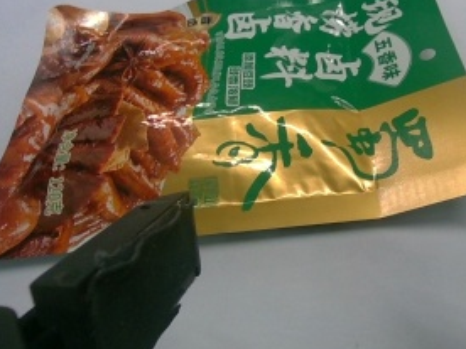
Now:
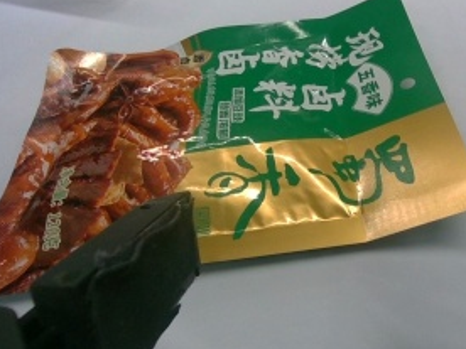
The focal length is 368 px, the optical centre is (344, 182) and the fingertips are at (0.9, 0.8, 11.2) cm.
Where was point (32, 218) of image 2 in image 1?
[34, 182]
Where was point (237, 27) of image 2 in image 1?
out of view
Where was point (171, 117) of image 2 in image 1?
[177, 81]
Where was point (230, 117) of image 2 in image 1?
[240, 83]
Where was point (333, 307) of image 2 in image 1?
[344, 283]
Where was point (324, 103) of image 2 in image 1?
[338, 73]
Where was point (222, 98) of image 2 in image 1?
[231, 63]
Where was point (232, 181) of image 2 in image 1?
[241, 150]
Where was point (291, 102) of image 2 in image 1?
[304, 70]
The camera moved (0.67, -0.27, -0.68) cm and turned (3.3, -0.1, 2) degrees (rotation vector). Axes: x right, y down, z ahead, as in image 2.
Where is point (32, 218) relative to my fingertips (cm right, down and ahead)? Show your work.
Same point in image 1: (34, 182)
Lens distortion: small
Corrected for the turn = (34, 182) rotated by (-3.3, 0.1, -2) degrees = (35, 214)
Shift in y = 214 - 218 = -4 px, too small to triangulate
Depth ≈ 17.6 cm
Right of the camera ≈ -15.1 cm
Down from the camera ≈ 1.7 cm
Offset = (right, down, depth) - fingertips = (-15.1, 1.7, 17.6) - (0.9, 0.8, 11.2) = (-16.0, 0.9, 6.4) cm
Between the fingers? no
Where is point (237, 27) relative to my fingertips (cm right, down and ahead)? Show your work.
Same point in image 1: out of view, so can't triangulate
Depth ≈ 24.1 cm
Right of the camera ≈ -7.1 cm
Down from the camera ≈ -10.3 cm
Offset = (right, down, depth) - fingertips = (-7.1, -10.3, 24.1) - (0.9, 0.8, 11.2) = (-8.0, -11.1, 12.9) cm
Between the fingers? no
